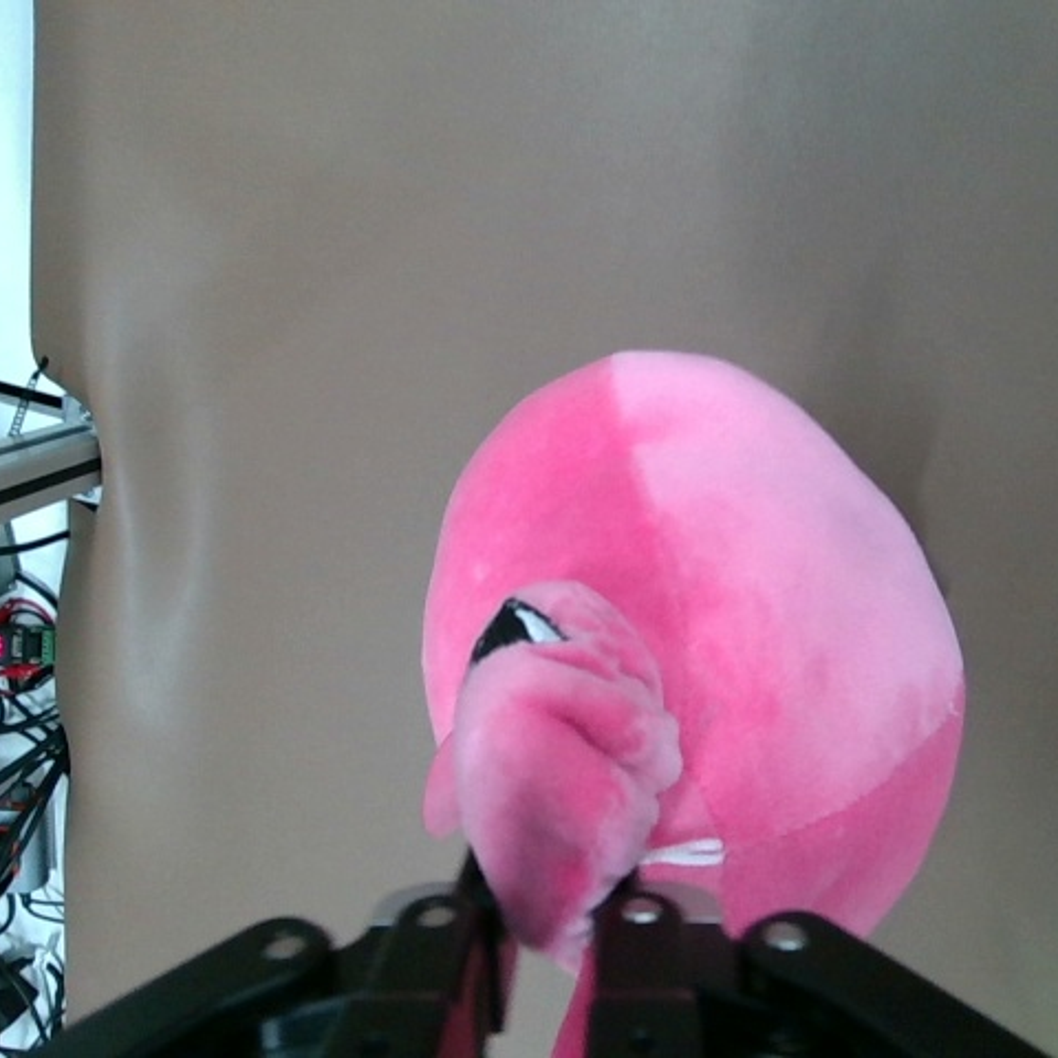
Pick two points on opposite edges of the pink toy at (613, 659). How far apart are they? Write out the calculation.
Actual span ≈ 11.7 cm
Edges: (424, 662), (957, 655)
Apparent span = sqrt((957 - 424)^2 + (662 - 655)^2) = 533 px
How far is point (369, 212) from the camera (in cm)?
53.5
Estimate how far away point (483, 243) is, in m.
0.531
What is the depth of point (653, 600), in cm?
15.8
